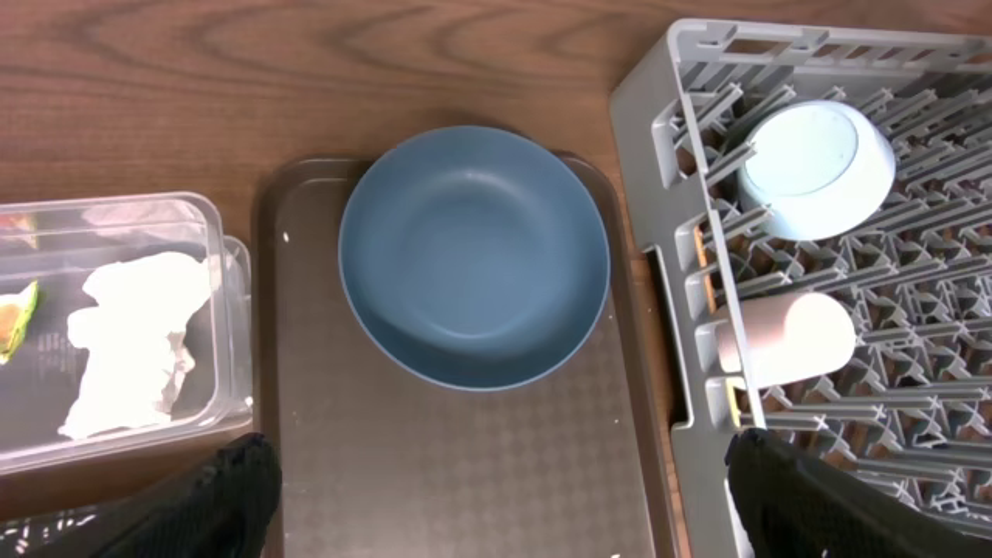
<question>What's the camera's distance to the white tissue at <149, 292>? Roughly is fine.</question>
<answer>about 33 centimetres</answer>
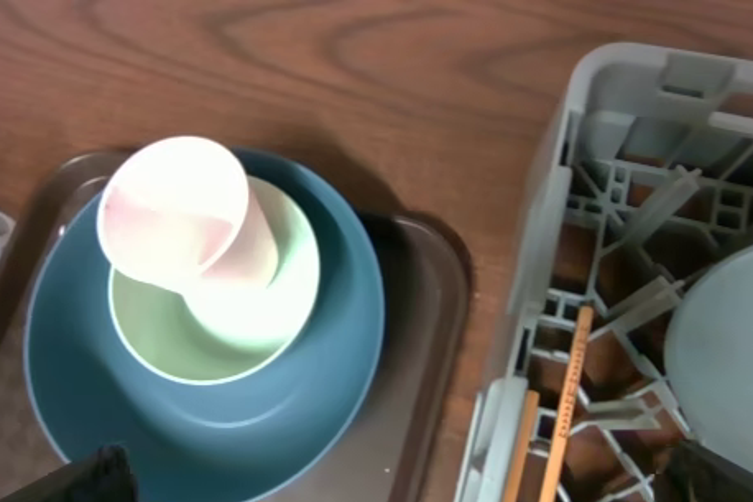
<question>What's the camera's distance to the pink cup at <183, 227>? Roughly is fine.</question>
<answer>about 28 centimetres</answer>
